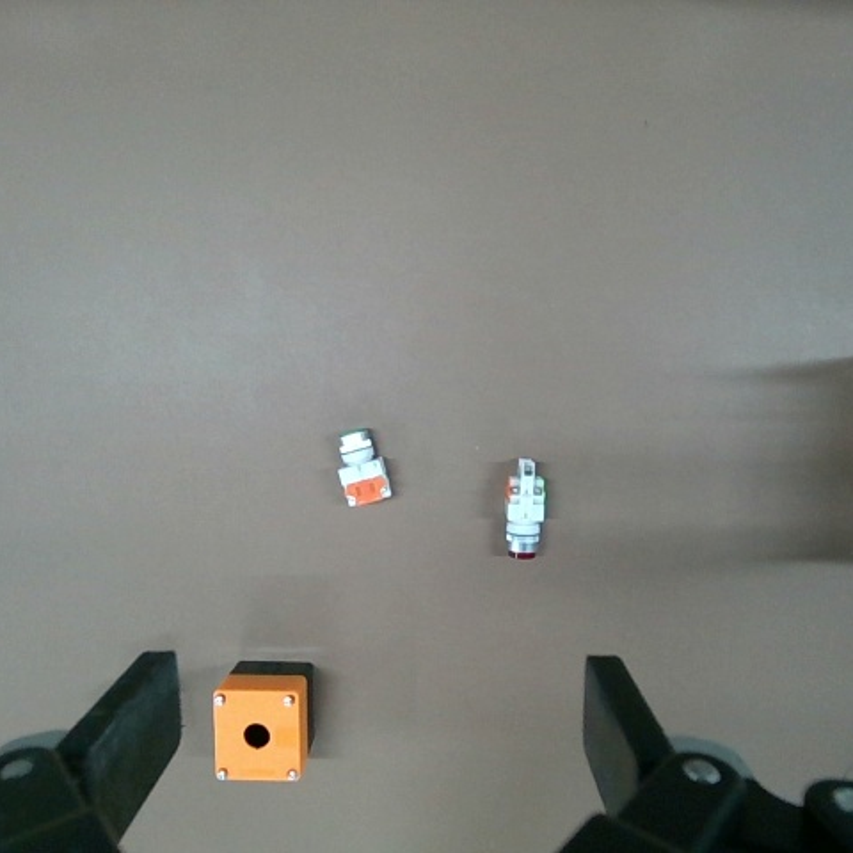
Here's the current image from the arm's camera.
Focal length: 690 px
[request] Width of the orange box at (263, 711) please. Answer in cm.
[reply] About 8.0 cm.
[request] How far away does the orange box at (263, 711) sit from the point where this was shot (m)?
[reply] Depth: 0.566 m.
